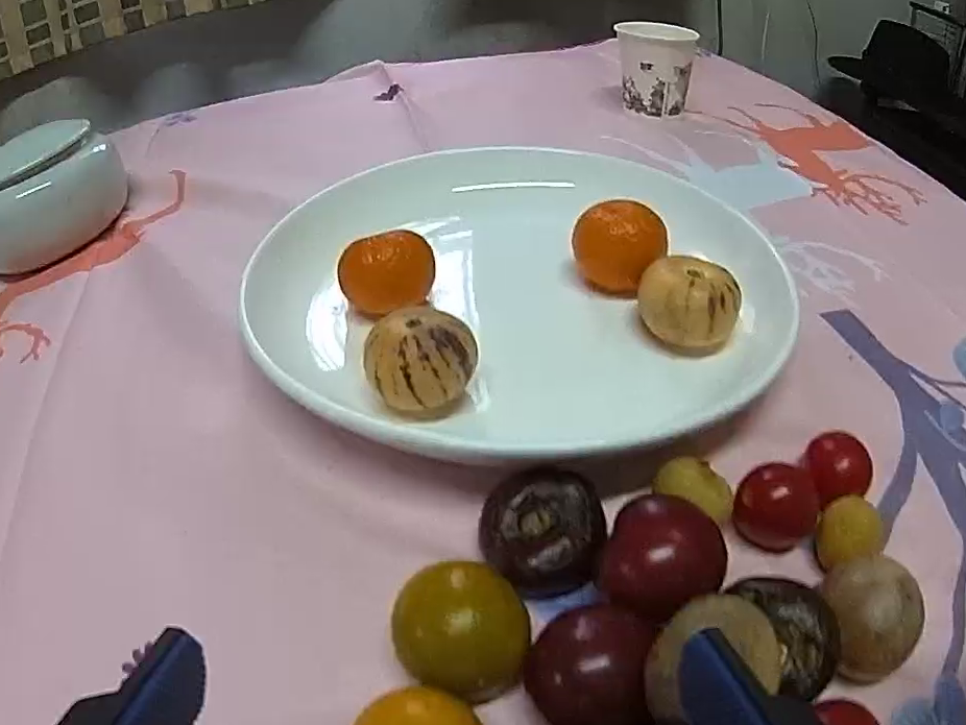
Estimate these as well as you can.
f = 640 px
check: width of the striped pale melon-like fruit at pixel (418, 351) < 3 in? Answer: Yes
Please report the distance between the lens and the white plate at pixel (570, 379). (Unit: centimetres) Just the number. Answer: 25.9
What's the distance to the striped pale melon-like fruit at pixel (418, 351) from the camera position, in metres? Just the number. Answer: 0.223
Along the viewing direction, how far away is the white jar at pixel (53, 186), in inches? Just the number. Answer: 14.2
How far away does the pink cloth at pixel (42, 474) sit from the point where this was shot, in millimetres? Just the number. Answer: 250
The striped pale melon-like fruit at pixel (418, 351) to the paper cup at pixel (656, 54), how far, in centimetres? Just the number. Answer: 39.0
